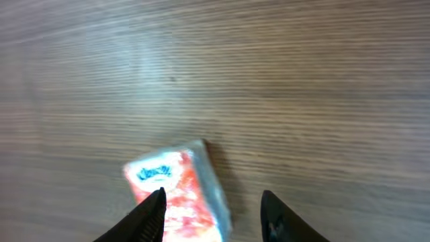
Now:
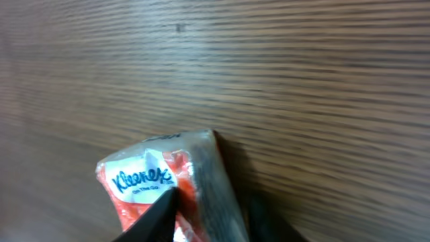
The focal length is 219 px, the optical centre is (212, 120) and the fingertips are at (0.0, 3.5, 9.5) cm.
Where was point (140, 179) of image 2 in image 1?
[155, 172]
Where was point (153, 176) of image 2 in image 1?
[164, 170]
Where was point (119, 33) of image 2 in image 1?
[131, 82]
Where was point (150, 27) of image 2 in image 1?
[153, 79]
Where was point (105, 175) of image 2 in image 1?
[130, 171]
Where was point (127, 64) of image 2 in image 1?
[137, 101]
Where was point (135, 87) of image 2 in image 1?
[142, 115]
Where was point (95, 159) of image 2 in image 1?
[106, 170]
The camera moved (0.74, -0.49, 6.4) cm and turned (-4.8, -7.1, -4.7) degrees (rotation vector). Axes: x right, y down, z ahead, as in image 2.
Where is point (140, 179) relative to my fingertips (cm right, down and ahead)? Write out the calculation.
Match in image 1: (155, 172)
Lens distortion: small
Without the rotation = (155, 172) rotated by (4.8, 7.1, 4.7) degrees = (181, 148)
Parallax in x = 181 - 140 = 41 px
Pixels from centre = 181 - 212 = -31 px
Depth = (focal length * move right - pixels from centre * move ahead) / parallax = (219 * 0.74 - (-31) * 6.4) / 41 = (162.06 - (-198.4)) / 41 = 360.46 / 41 = 8.8 cm
Right of the camera = (x - centre x) * depth / focal length = (140 - 212) * 8.8 / 219 = -2.9 cm
Down from the camera = (y - centre y) * depth / focal length = (179 - 120) * 8.8 / 219 = 2.4 cm
Offset = (right, down, depth) - fingertips = (-2.9, 2.4, 8.8) - (0.0, 3.5, 9.5) = (-2.9, -1.1, -0.7) cm
Would closing now pinch that exact spot? maybe
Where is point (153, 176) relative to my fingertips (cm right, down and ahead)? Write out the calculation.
Match in image 1: (164, 170)
Lens distortion: small
Without the rotation = (164, 170) rotated by (4.8, 7.1, 4.7) degrees = (189, 147)
Parallax in x = 189 - 153 = 36 px
Pixels from centre = 189 - 212 = -23 px
Depth = (focal length * move right - pixels from centre * move ahead) / parallax = (219 * 0.74 - (-23) * 6.4) / 36 = (162.06 - (-147.2)) / 36 = 309.26 / 36 = 8.6 cm
Right of the camera = (x - centre x) * depth / focal length = (153 - 212) * 8.6 / 219 = -2.3 cm
Down from the camera = (y - centre y) * depth / focal length = (176 - 120) * 8.6 / 219 = 2.2 cm
Offset = (right, down, depth) - fingertips = (-2.3, 2.2, 8.6) - (0.0, 3.5, 9.5) = (-2.3, -1.3, -0.9) cm
Would closing now pinch that exact spot? maybe
